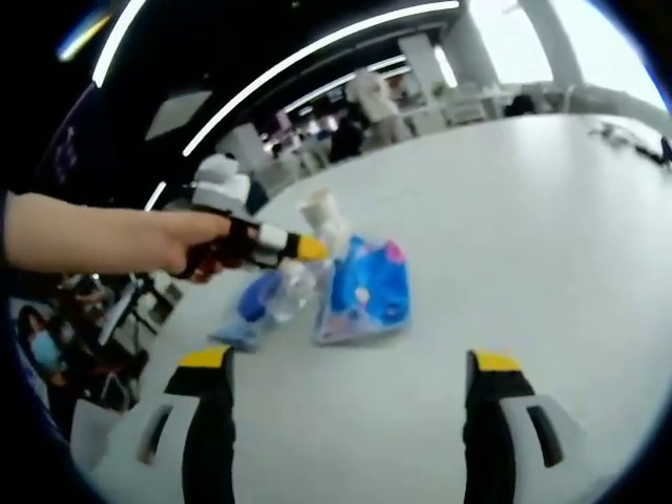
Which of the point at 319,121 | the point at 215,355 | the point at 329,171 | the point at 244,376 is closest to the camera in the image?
the point at 215,355

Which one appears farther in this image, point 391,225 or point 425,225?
point 391,225

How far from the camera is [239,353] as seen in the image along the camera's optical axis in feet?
0.864

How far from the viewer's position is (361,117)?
2.267 meters

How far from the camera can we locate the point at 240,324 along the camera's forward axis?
0.307 m

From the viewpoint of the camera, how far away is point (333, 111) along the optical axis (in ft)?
9.430

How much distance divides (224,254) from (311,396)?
0.597ft

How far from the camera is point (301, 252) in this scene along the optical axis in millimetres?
263

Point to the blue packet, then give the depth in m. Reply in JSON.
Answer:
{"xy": [364, 292], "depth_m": 0.237}

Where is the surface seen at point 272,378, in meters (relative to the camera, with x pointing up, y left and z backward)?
(-0.137, 0.083, -0.210)

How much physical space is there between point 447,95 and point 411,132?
30.67 inches

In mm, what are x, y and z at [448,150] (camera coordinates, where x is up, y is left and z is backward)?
(307, -299, -558)

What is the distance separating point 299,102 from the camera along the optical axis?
4420 mm

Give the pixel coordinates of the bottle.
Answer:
(285, 292)

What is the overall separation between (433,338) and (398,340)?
0.106 feet

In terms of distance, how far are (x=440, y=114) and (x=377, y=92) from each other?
94.3 cm

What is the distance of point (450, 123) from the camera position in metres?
2.357

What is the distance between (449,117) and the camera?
2308mm

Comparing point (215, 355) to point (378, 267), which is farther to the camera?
point (378, 267)
